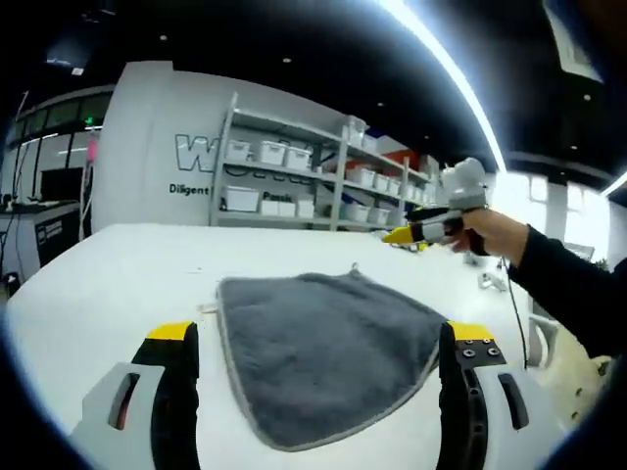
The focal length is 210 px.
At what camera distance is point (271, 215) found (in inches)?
93.93

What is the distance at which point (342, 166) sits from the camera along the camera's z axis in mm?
2568

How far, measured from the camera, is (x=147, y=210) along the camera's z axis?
186.7cm

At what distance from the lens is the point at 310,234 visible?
113.1 centimetres

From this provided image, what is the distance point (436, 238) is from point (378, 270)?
35.3 cm

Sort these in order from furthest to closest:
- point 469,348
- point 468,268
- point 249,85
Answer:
1. point 249,85
2. point 468,268
3. point 469,348

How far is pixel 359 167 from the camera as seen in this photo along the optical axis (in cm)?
292.0

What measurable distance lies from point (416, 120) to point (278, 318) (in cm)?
393.6

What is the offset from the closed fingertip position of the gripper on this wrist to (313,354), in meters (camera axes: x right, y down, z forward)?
(-0.002, 0.081, 0.076)

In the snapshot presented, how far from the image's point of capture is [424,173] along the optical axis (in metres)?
4.020

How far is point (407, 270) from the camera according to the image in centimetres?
65.7

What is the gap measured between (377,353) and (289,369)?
0.350 feet

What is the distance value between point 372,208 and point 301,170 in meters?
1.513

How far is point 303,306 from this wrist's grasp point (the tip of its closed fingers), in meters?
0.181

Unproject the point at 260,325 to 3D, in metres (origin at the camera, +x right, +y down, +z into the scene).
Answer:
(-0.073, 0.116, 0.241)

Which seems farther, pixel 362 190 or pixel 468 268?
pixel 362 190

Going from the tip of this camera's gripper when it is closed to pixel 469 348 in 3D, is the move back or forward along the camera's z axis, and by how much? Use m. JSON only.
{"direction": "back", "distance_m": 0.061}

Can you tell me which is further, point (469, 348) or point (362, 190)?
point (362, 190)

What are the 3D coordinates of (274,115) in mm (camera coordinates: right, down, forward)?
(-582, -1649, 2482)

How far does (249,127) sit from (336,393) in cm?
269.5

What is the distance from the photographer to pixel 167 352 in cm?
6.3

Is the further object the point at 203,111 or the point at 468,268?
the point at 203,111

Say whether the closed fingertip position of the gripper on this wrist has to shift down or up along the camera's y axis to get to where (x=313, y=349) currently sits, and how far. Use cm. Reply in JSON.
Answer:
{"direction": "down", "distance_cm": 7.9}

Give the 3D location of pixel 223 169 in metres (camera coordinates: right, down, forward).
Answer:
(-1.161, -0.808, 2.317)

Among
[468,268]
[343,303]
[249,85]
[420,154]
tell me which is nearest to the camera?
[343,303]

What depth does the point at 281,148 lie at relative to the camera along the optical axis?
207.2 centimetres

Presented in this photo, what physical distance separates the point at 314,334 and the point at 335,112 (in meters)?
3.485
